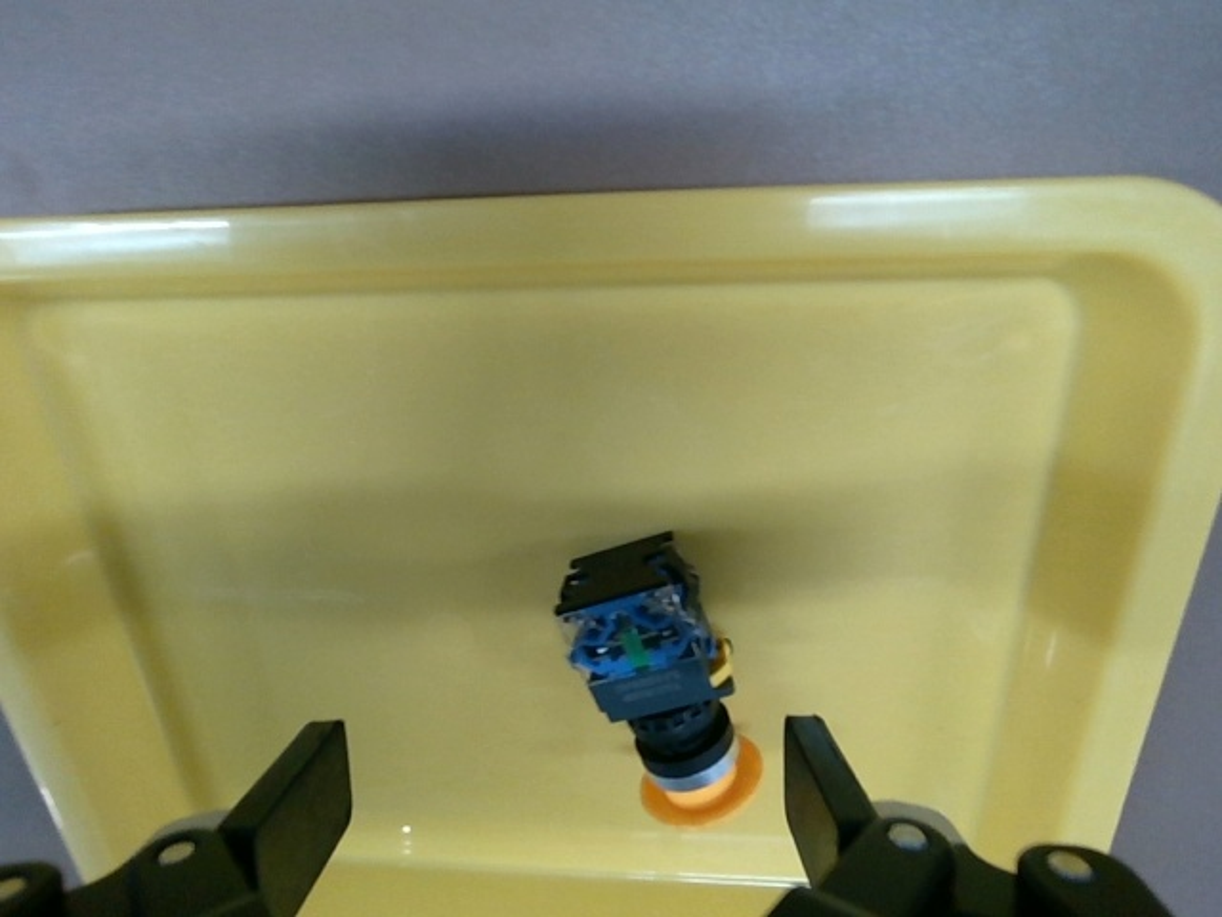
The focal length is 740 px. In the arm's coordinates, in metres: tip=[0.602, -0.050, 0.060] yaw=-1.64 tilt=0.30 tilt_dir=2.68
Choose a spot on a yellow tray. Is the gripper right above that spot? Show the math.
Yellow tray: at (153, 249)
Going straight down, the gripper lands at: (588, 635)
Error right in the picture: about -0.097 m
Error up in the picture: about 0.100 m
Picture right, in the arm's axes = (cos(yaw), sin(yaw)) = (cos(-1.64), sin(-1.64)) = (-0.069, -0.998)
Picture up, in the arm's axes = (-sin(yaw), cos(yaw)) = (0.998, -0.069)
Move = error right * picture right + error up * picture up = -0.097 * (-0.069, -0.998) + 0.100 * (0.998, -0.069) = (0.106, 0.090) m
Goal = tip + move = (0.602, -0.050) + (0.106, 0.090) = (0.708, 0.040) m
Length of the move = sqrt(0.106^2 + 0.090^2) = 0.139 m
Lined up (within 0.02 m)? 0.139 >= 0.02, so no
